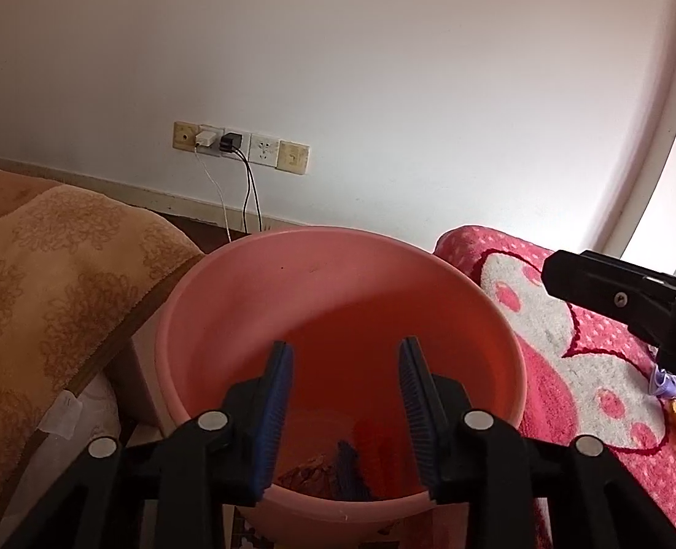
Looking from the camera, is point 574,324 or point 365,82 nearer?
point 574,324

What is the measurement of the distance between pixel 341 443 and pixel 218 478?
31.4 centimetres

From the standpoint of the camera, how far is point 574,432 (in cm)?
20.8

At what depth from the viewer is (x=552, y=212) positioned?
0.99 metres

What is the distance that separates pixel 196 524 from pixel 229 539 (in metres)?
0.33

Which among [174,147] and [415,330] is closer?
[415,330]

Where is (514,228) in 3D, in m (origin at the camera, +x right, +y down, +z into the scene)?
(0.531, -0.135, 1.044)

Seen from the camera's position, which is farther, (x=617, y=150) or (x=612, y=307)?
(x=617, y=150)

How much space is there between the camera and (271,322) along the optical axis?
1.036ft

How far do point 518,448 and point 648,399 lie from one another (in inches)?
11.84

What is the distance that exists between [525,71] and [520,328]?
0.82 m

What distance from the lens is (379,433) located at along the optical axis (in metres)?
0.35

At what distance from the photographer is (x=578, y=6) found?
63.3cm

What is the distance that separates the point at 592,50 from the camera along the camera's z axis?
0.69 metres

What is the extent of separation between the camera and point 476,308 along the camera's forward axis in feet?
0.85

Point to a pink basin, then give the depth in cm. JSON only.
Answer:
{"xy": [344, 339], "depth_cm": 34.2}

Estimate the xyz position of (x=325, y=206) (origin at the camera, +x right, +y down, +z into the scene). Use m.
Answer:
(-0.036, -0.199, 1.102)

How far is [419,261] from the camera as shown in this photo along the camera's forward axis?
0.29 meters
